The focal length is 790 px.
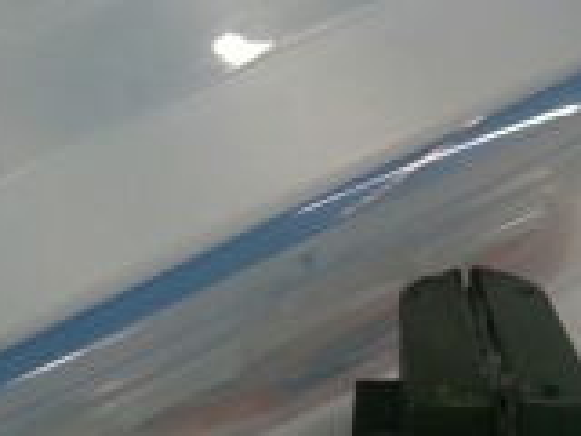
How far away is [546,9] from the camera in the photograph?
0.586ft

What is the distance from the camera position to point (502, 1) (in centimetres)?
18.3

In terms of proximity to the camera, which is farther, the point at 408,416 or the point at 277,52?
the point at 277,52

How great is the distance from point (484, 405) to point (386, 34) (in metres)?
0.13

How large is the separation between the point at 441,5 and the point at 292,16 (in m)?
0.04

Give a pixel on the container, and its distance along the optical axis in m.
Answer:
(176, 56), 0.201 m

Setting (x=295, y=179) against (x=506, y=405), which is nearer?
(x=506, y=405)

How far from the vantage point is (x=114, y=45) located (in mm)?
207

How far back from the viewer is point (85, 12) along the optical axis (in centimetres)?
21.4

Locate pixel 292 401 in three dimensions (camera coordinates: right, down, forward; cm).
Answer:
(0.1, 3.6, 15.2)

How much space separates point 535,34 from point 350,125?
0.05 metres

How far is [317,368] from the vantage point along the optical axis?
0.506 ft

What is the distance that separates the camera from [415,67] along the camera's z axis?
18.1 cm

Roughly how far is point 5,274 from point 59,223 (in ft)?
0.05

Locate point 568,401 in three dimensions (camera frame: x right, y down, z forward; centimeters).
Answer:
(2.7, 1.8, 7.4)

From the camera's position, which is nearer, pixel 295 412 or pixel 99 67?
pixel 295 412

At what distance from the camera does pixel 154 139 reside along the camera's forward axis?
0.622 ft

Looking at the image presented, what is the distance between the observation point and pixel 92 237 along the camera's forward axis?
0.589ft
